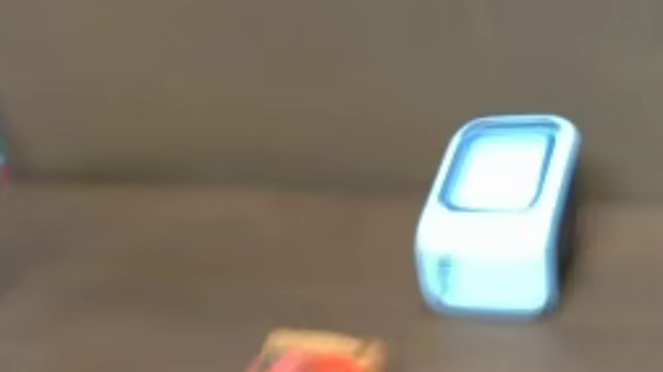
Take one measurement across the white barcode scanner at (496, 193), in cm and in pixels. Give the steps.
True size ≈ 14.1 cm
Edges: (484, 311), (505, 116)
Size in the image = √((505 - 484)² + (311 - 116)²) = 196 px
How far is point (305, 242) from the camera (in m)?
0.715
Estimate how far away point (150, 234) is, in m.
0.801
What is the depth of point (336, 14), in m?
0.709
